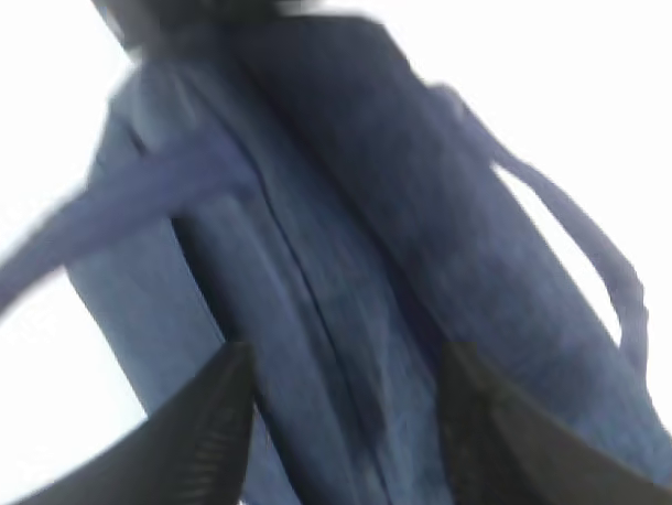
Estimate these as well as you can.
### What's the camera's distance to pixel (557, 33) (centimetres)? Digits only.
40.6

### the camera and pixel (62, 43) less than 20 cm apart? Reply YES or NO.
NO

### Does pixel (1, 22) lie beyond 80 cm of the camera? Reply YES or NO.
NO

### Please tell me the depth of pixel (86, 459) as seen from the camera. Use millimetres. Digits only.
294

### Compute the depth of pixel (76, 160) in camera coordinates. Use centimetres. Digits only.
32.5

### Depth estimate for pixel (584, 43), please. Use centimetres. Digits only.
40.8

